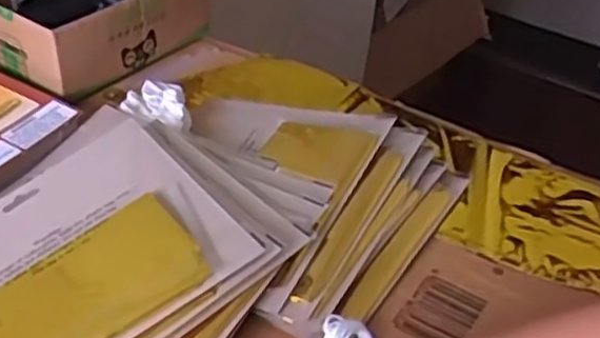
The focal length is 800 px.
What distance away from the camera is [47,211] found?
0.509 meters

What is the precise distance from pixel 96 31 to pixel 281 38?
1228 millimetres

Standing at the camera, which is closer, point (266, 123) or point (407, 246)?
point (407, 246)

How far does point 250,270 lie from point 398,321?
0.108m

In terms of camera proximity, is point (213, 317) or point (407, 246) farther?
point (407, 246)

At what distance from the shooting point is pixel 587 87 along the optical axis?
102.36 inches

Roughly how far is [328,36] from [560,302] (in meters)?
1.427

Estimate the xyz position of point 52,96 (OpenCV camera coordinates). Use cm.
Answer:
(-20.4, -6.0, 63.7)

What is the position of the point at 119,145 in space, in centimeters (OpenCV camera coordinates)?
(-12.6, -1.6, 54.4)

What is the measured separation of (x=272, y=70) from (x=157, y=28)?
114 mm

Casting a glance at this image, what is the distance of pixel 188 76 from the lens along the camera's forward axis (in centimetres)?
72.3

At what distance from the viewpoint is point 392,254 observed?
0.544m

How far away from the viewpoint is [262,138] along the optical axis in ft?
1.984

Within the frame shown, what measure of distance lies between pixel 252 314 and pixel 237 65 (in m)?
0.314

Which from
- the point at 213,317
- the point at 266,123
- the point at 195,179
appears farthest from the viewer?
the point at 266,123

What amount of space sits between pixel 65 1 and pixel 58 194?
27.7 cm

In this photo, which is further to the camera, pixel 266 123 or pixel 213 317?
pixel 266 123

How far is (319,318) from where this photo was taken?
0.475 metres

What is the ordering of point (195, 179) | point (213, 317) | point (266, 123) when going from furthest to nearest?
1. point (266, 123)
2. point (195, 179)
3. point (213, 317)

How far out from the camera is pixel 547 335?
38.6 cm

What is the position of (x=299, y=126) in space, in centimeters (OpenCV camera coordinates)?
(-0.1, -3.2, 60.8)

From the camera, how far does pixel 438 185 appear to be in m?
0.604

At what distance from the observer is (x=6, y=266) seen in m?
0.475
